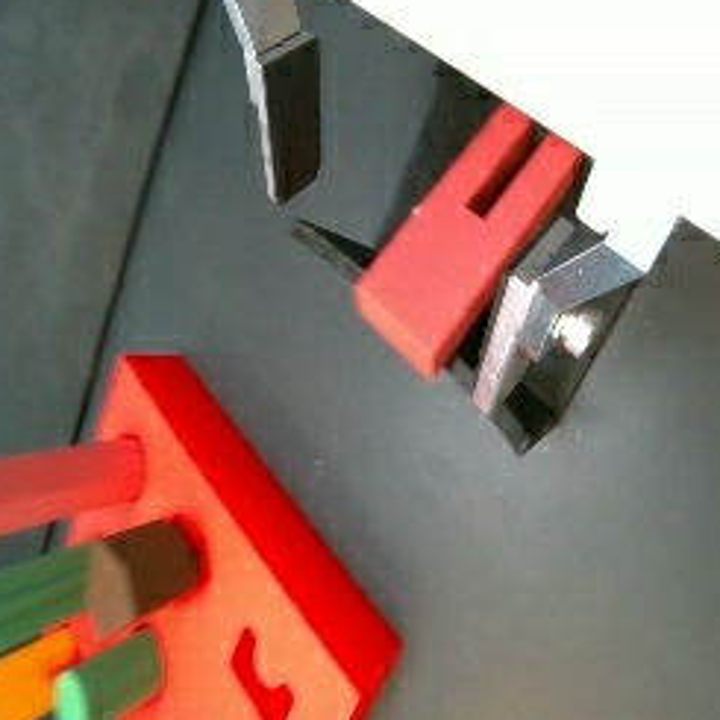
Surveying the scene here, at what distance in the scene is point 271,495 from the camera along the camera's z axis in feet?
0.965

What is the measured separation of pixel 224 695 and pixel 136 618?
68 mm

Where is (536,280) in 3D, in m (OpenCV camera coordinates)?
(0.039, -0.013, 0.103)

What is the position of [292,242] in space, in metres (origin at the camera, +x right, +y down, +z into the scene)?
(-0.044, -0.058, 0.302)

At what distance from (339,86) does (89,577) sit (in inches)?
10.11

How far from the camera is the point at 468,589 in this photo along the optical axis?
24.1cm

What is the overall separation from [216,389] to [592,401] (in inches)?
9.76

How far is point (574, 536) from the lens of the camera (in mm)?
216

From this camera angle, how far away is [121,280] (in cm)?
39.9

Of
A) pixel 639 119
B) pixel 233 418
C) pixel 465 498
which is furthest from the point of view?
pixel 233 418

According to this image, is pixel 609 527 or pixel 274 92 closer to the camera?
pixel 274 92

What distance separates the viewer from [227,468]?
0.289 metres

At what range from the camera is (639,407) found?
0.664 ft

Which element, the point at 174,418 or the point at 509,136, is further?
the point at 174,418

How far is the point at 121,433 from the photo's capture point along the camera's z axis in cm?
31.6

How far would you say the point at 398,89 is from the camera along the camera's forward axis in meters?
0.262

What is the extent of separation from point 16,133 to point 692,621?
0.474 m

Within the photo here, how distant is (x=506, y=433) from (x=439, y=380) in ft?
0.289

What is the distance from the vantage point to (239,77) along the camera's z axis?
1.071ft

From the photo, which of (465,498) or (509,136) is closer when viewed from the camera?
(509,136)

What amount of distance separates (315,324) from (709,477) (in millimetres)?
207

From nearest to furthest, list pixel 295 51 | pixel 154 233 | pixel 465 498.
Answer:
pixel 295 51 → pixel 465 498 → pixel 154 233

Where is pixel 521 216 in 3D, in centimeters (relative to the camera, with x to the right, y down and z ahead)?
(6.6, -4.4, 18.8)
